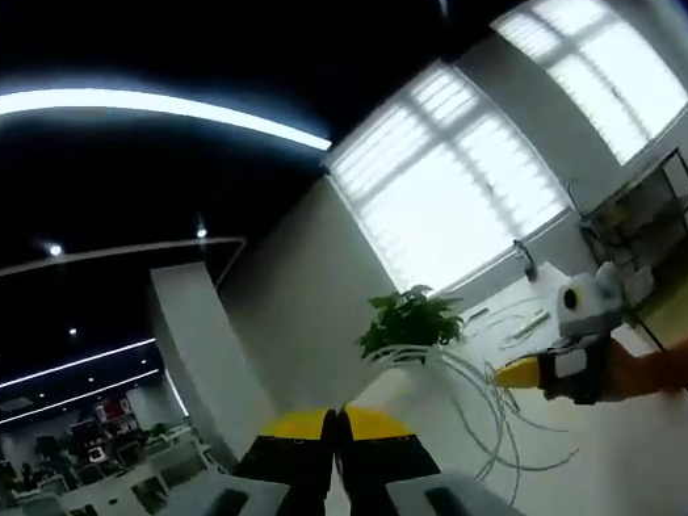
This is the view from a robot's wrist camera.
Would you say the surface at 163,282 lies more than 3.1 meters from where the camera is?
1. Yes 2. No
2. No
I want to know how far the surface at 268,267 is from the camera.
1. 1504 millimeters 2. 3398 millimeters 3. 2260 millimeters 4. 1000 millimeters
2. 3398 millimeters
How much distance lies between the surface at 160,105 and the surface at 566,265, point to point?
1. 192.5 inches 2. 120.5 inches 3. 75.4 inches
2. 120.5 inches
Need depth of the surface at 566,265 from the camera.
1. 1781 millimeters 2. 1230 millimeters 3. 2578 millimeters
1. 1781 millimeters
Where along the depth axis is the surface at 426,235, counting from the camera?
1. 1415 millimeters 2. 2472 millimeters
2. 2472 millimeters
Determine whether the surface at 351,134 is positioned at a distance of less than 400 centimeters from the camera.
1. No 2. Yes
2. Yes
